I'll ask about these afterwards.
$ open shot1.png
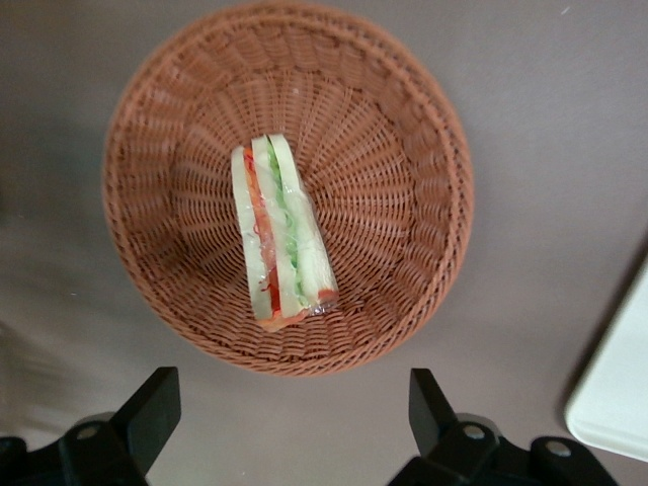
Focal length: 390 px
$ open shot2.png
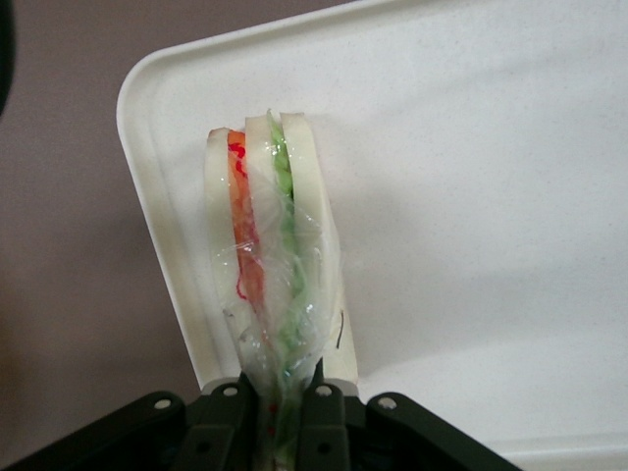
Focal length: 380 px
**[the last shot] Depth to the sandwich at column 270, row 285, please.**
12.6 cm

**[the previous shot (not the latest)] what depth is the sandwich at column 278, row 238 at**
26.6 cm

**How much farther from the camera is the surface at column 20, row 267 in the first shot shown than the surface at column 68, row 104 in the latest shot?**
21.2 cm

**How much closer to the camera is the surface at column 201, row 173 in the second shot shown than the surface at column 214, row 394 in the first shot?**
23.2 cm

